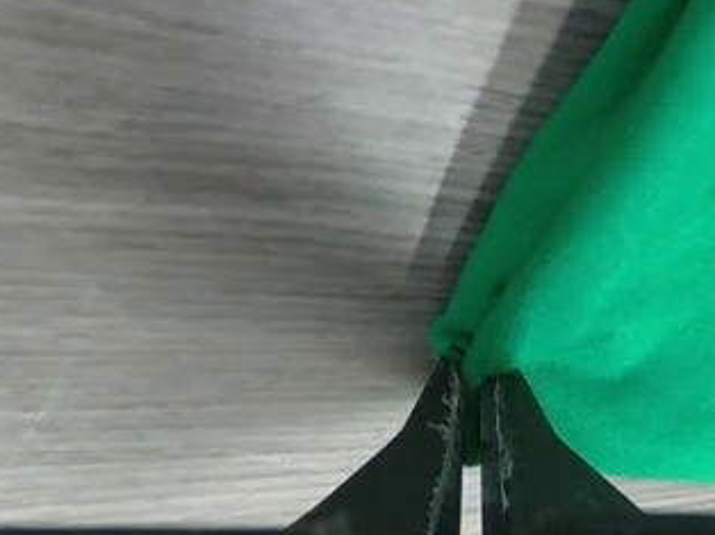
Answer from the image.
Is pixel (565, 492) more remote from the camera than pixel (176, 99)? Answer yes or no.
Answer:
No.
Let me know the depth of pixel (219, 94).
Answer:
11 centimetres.
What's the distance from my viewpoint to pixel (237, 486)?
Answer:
15 centimetres.
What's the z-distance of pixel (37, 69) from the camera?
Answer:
10 centimetres.
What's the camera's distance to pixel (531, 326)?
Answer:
14 centimetres.
